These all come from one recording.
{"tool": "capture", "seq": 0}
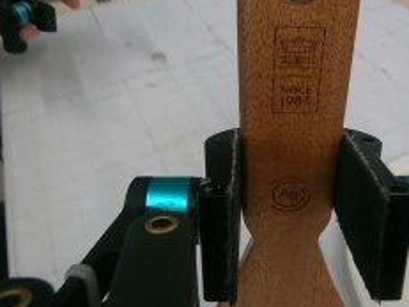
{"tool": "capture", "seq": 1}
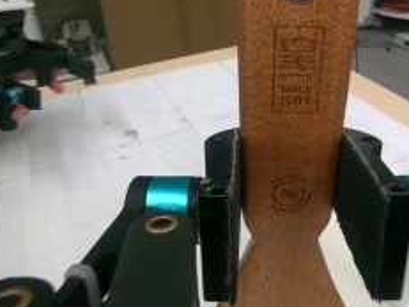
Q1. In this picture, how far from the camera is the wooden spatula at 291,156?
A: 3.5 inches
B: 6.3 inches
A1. A

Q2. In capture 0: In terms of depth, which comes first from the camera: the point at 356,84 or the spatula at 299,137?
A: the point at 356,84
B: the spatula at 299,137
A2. B

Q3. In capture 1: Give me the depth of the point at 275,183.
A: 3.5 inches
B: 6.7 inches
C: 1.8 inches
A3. A

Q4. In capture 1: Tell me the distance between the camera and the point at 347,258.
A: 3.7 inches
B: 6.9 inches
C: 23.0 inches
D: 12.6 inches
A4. D

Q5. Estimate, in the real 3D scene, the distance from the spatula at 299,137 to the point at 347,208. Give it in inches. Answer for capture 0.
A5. 0.8 inches

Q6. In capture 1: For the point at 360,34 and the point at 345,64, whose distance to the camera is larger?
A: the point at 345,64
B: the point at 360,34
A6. B

